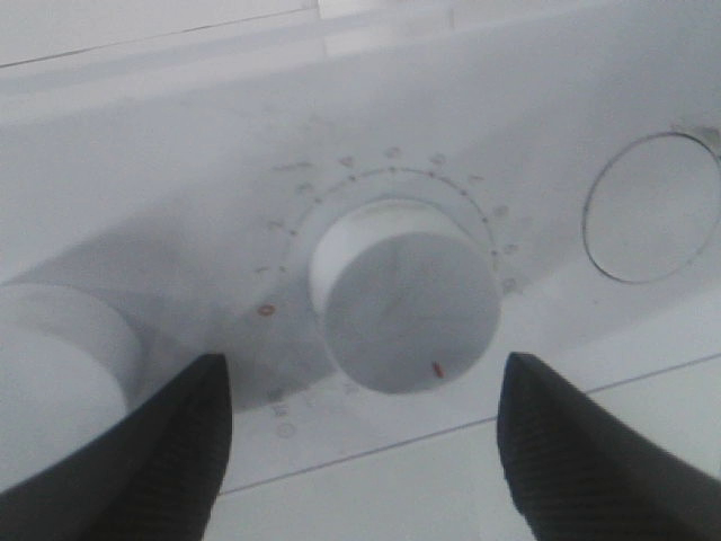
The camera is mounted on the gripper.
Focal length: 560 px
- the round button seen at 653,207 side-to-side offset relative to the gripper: 7cm right.
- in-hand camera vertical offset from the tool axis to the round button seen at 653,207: 3cm up.
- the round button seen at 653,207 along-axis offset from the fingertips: 2cm.
